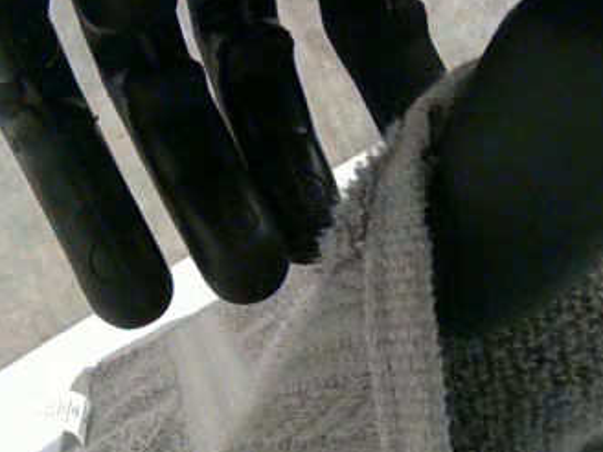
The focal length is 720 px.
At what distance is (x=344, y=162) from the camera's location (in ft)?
2.36

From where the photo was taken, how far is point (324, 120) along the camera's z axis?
2.323 feet

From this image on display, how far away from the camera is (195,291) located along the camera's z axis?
1.949ft

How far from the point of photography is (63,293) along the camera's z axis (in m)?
0.66

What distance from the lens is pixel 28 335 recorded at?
2.135 ft
